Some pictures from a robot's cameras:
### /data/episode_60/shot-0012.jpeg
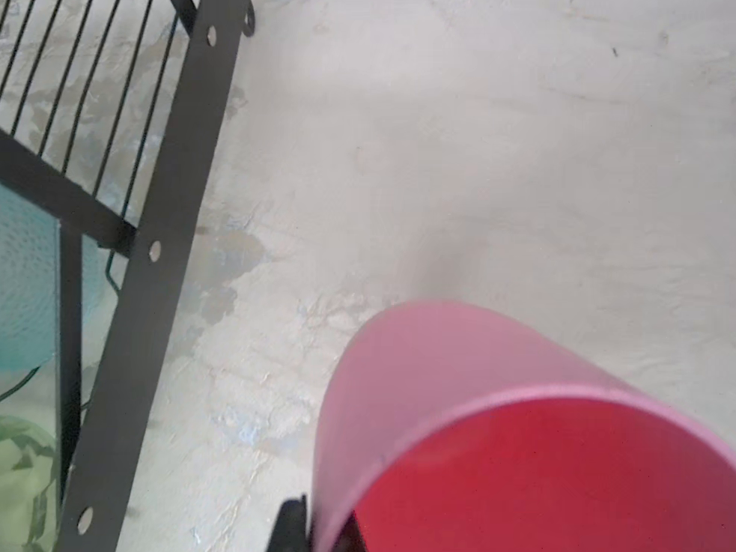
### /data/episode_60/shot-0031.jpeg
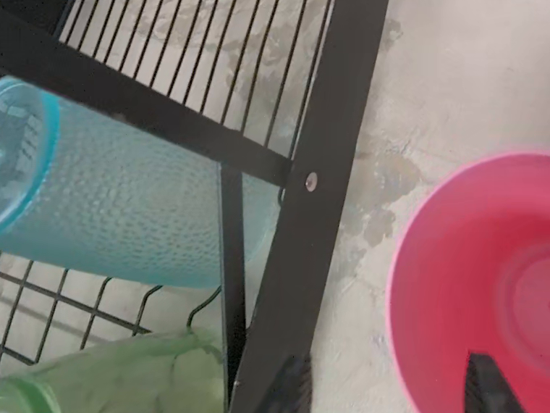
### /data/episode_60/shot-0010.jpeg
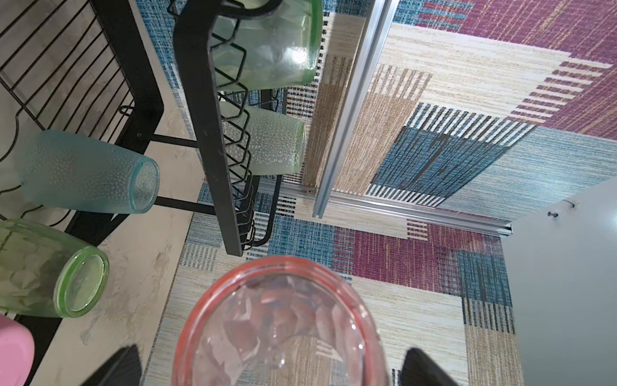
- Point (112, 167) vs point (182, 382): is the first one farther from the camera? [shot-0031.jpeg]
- No.
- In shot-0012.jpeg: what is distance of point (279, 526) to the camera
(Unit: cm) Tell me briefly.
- Point (279, 526) sits 8.6 cm from the camera.
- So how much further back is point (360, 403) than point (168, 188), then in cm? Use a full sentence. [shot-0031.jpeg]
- Along the optical axis, point (360, 403) lies beyond point (168, 188) by 3.5 cm.
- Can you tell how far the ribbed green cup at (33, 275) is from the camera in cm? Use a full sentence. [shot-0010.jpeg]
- The ribbed green cup at (33, 275) appears at a camera distance of 23.6 cm.
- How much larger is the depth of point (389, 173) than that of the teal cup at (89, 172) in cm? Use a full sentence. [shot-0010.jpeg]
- From the viewpoint, point (389, 173) is farther than the teal cup at (89, 172) by approximately 56.3 cm.
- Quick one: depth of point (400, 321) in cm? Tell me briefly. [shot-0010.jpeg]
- The camera's distance to point (400, 321) comes out to 86.2 cm.
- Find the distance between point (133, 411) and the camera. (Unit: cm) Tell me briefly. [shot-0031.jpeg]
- Point (133, 411) appears at a camera distance of 20.9 cm.
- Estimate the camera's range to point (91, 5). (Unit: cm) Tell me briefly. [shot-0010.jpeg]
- The photo places point (91, 5) at a depth of 33.5 cm.
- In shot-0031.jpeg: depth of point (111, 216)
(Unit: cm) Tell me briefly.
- Point (111, 216) appears at a camera distance of 20.5 cm.
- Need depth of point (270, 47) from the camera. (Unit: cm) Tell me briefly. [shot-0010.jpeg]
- The distance from the camera to point (270, 47) is 21.7 cm.
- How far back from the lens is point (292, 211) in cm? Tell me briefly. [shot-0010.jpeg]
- Point (292, 211) is at a depth of 95.9 cm.
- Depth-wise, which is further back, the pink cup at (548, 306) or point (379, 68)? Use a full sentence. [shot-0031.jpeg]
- When the pink cup at (548, 306) and point (379, 68) are compared by camera distance, the farther is point (379, 68).
